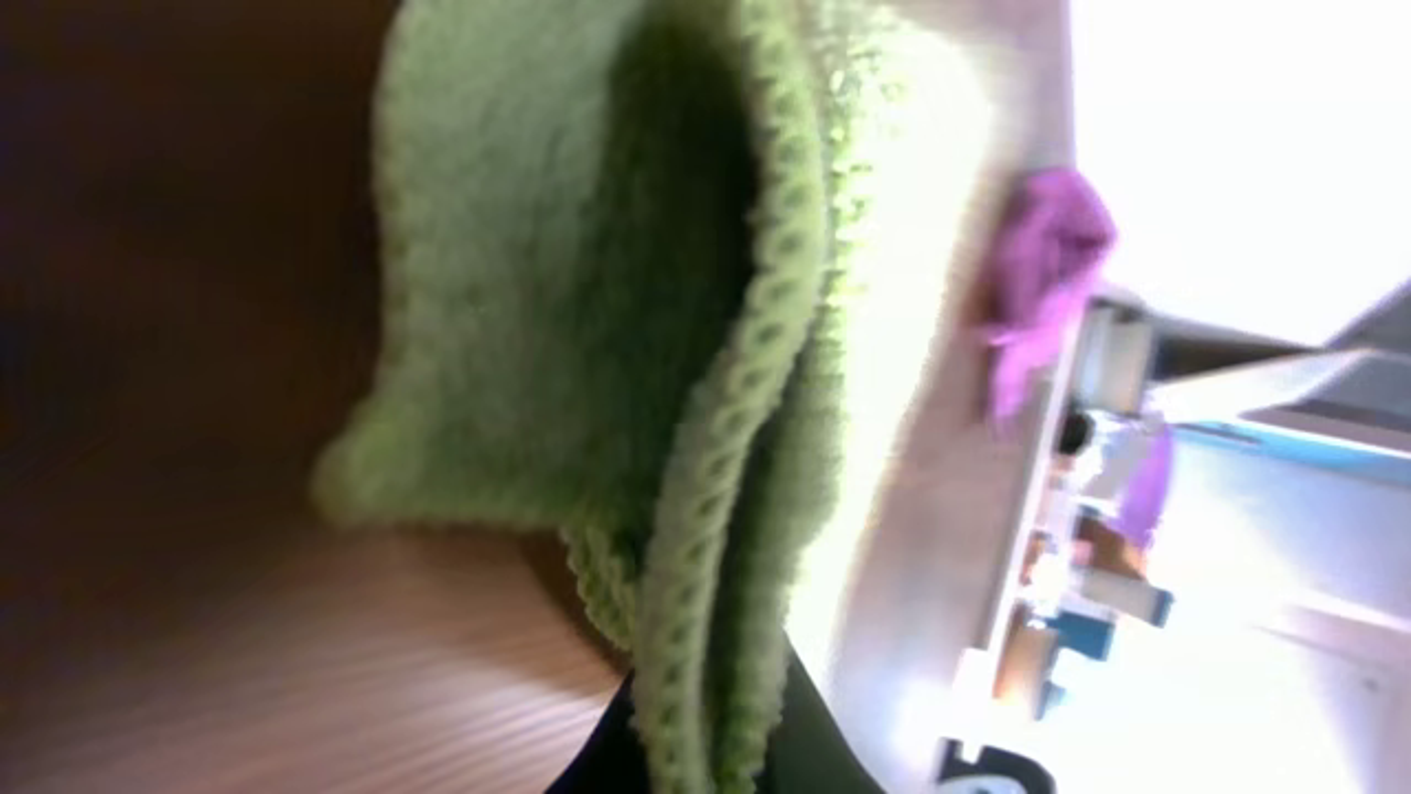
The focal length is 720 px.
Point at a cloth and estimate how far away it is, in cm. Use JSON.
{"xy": [1054, 239], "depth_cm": 46.3}
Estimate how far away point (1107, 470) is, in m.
1.268
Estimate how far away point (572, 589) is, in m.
0.148
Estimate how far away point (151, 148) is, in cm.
7.1
